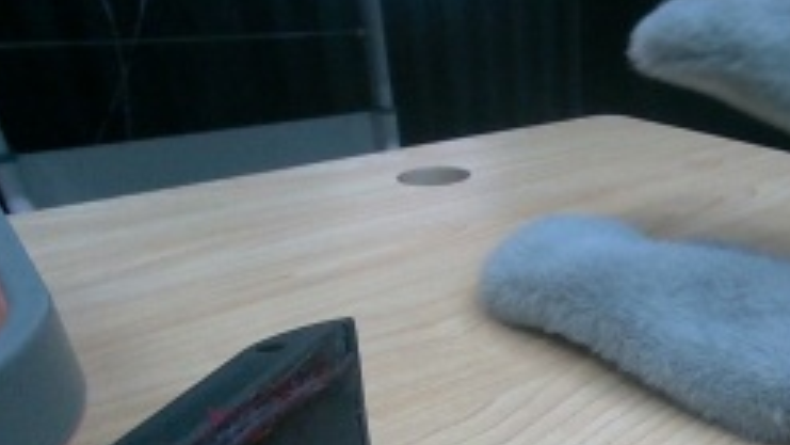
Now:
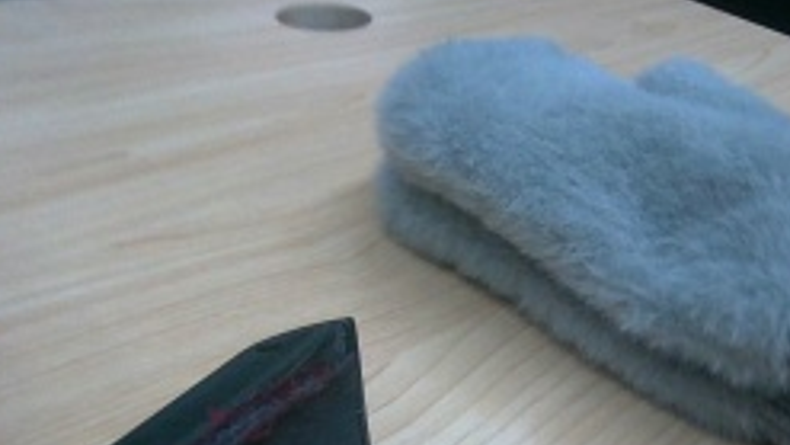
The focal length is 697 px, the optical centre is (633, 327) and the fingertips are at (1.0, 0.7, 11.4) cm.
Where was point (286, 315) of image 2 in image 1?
[413, 373]
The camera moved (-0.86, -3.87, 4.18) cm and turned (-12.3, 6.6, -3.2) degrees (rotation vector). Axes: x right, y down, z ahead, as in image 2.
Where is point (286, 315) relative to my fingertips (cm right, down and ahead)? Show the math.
In image 1: (413, 373)
Lens distortion: small
Without the rotation = (413, 373) rotated by (12.3, -6.6, 3.2) degrees = (320, 206)
Disparity in y = 206 - 315 = -109 px
Pixels from centre = 206 - 327 = -121 px
Depth = (focal length * move down - pixels from centre * move ahead) / disparity = (697 * (-3.87) - (-121) * 4.18) / (-109) = (-2697.39 - (-505.78)) / (-109) = -2191.61 / (-109) = 20.1 cm
Right of the camera = (x - centre x) * depth / focal length = (286 - 633) * 20.1 / 697 = -10.0 cm
Down from the camera = (y - centre y) * depth / focal length = (315 - 327) * 20.1 / 697 = -0.3 cm
Offset = (right, down, depth) - fingertips = (-10.0, -0.3, 20.1) - (1.0, 0.7, 11.4) = (-11.0, -1.0, 8.7) cm
If I closed now, would that point be between the fingertips? no
